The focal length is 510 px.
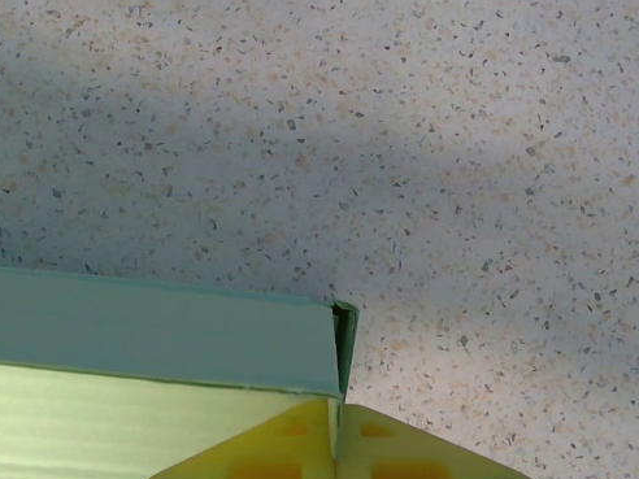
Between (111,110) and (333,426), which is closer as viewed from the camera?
(333,426)

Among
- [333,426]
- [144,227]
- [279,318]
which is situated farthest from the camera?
[144,227]

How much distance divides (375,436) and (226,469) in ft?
0.07

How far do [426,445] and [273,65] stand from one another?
17.7cm

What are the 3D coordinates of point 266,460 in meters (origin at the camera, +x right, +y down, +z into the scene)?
(-0.007, 0.031, 0.071)

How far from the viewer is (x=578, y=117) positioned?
0.703 feet

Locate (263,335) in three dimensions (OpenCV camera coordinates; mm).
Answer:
(-11, 18, 98)

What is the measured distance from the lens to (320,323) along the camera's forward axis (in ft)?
0.34

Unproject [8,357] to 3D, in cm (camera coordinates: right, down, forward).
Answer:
(-5.6, 2.1, 9.2)

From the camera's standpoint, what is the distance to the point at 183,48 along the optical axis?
0.21 meters

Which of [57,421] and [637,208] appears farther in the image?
[637,208]

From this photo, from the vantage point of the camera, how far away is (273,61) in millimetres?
213

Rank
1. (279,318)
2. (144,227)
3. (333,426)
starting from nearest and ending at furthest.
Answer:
1. (333,426)
2. (279,318)
3. (144,227)

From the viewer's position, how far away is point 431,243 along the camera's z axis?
206mm

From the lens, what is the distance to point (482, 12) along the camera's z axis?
0.22 m

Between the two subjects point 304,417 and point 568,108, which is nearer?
point 304,417

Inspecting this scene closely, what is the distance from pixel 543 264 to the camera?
20.6cm

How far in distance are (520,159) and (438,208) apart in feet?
0.14

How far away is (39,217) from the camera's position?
0.20m

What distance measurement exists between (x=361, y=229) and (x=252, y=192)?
46 millimetres

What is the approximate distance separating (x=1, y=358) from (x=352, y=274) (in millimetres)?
132

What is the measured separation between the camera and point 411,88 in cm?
21.4

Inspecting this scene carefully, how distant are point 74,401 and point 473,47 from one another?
0.20 meters
